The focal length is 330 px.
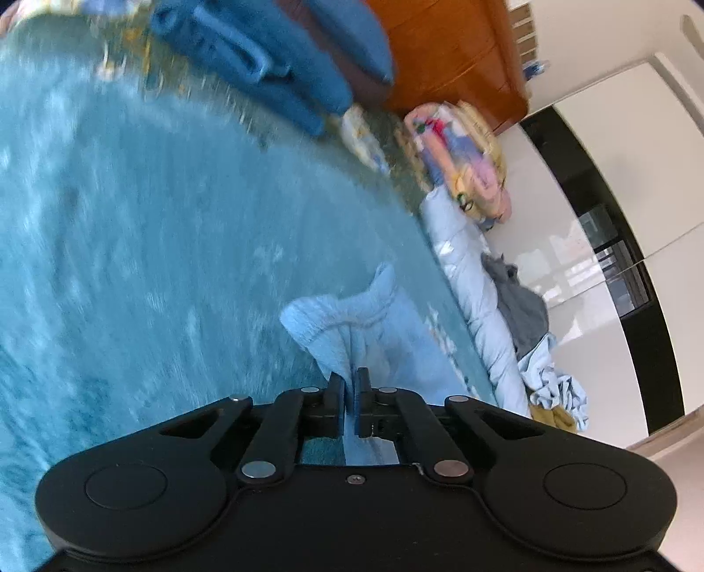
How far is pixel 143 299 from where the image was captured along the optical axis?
12.7 cm

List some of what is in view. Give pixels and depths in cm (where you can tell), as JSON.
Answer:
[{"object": "teal bedspread", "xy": [132, 264], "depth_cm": 12.8}, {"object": "light blue garment", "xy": [352, 326]}]

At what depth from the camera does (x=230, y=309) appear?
0.559ft

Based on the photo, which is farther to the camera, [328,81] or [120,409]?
[328,81]

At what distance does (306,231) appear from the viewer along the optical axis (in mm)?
273

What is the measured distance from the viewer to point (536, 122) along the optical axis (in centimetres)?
158.8

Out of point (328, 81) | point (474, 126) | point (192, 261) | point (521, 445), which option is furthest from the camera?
point (474, 126)

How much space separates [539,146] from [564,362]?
4.145ft

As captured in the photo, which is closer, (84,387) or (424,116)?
(84,387)

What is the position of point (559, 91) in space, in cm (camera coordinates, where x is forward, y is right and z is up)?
(142.3, 121.6, 121.9)

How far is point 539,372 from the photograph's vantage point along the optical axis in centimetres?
59.6

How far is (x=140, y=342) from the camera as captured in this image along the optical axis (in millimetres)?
118

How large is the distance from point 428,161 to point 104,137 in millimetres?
1053

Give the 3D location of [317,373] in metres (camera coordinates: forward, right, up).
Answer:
(0.205, -0.026, -0.051)

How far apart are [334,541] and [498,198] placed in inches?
45.73

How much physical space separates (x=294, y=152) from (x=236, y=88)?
0.10 metres

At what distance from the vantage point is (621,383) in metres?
1.38

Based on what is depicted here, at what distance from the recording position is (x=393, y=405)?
105 mm
